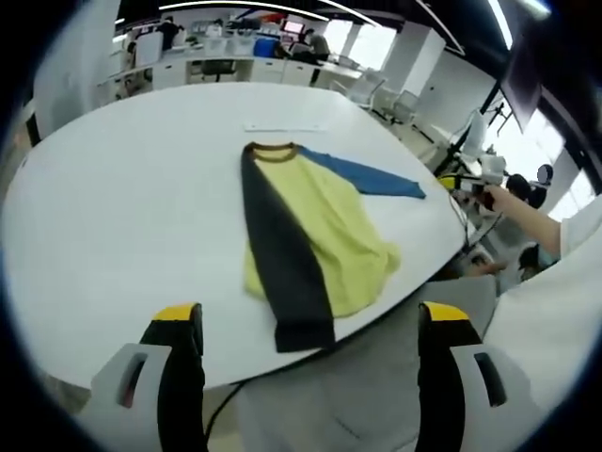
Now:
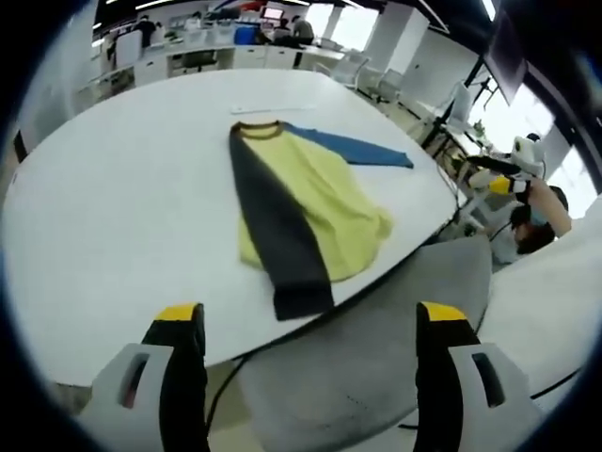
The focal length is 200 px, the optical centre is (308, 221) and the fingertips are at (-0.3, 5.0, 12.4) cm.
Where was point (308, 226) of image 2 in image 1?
[314, 259]
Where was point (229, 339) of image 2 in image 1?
[228, 364]
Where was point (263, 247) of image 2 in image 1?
[268, 278]
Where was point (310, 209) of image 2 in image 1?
[318, 242]
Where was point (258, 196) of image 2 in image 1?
[266, 224]
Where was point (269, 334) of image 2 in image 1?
[268, 364]
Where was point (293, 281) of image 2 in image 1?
[296, 316]
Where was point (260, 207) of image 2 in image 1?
[267, 236]
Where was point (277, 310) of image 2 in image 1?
[278, 343]
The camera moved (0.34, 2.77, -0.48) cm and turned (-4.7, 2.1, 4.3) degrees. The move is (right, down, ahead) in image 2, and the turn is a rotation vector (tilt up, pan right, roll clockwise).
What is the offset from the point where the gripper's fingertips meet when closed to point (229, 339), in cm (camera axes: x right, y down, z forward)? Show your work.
In image 1: (228, 364)
Lens distortion: too large to triangulate
Depth ≈ 21.3 cm
Right of the camera ≈ -10.5 cm
Down from the camera ≈ 15.3 cm
From the fingertips = (right, down, depth) - fingertips = (-10.5, 15.3, 21.3) - (-0.3, 5.0, 12.4) = (-10.2, 10.3, 8.9) cm
If I closed now, would that point be between the fingertips? no
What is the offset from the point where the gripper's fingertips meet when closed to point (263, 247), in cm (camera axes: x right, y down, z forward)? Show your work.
In image 1: (268, 278)
Lens distortion: too large to triangulate
Depth ≈ 29.1 cm
Right of the camera ≈ -6.7 cm
Down from the camera ≈ 3.8 cm
From the fingertips = (right, down, depth) - fingertips = (-6.7, 3.8, 29.1) - (-0.3, 5.0, 12.4) = (-6.4, -1.2, 16.7) cm
If I closed now, would that point be between the fingertips? no
